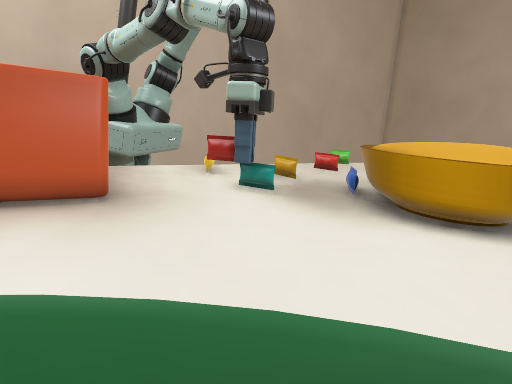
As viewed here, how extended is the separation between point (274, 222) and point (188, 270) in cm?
16.6

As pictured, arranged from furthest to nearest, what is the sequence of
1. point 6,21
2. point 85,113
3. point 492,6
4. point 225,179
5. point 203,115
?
point 492,6
point 203,115
point 6,21
point 225,179
point 85,113

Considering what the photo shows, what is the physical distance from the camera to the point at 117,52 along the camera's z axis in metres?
0.877

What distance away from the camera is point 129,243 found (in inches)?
12.47

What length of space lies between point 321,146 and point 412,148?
220.6 cm

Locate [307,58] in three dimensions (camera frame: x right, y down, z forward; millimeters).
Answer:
(366, -948, 2405)

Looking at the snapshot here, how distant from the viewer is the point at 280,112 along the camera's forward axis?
7.796 ft

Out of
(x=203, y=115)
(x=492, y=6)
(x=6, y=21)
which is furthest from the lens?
(x=492, y=6)

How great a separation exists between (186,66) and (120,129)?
109.3 centimetres

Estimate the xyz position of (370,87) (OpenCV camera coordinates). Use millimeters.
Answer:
(955, -872, 2824)

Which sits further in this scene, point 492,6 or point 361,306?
point 492,6

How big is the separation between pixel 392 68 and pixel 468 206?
9.427 feet

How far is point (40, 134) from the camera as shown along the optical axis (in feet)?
1.342

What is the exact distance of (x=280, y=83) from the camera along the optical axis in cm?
232.5

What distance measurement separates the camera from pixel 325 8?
2.398 metres

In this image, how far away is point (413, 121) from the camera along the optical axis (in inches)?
110.32

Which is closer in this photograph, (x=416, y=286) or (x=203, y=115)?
(x=416, y=286)

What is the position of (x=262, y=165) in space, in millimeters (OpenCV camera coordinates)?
(12, -47, 607)

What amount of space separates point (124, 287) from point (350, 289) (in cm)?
16.6

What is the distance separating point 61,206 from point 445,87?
9.356 feet

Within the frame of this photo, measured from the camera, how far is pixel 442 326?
0.218 metres

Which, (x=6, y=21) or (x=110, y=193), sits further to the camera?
(x=6, y=21)

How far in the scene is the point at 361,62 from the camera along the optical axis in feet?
8.875
